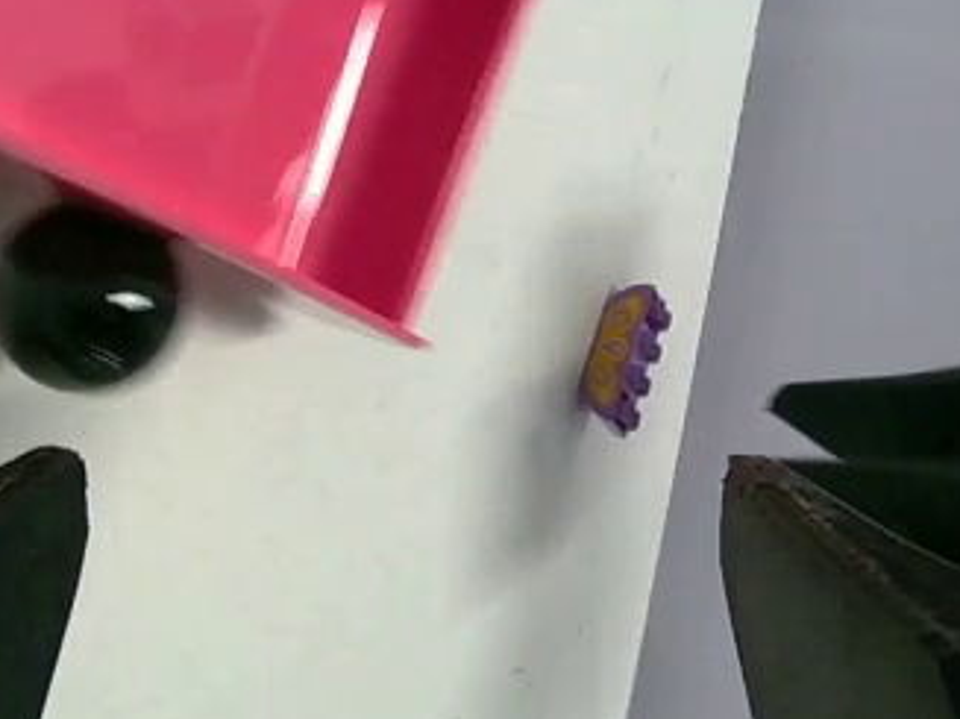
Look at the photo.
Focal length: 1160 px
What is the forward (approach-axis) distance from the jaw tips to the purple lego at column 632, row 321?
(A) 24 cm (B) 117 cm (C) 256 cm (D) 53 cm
(A) 24 cm
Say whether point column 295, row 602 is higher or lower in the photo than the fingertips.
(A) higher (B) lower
(B) lower
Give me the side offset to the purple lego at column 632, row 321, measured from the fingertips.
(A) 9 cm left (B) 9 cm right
(B) 9 cm right
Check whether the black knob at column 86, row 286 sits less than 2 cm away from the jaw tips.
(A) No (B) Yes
(A) No
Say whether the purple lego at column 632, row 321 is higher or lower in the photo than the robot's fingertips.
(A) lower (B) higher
(B) higher
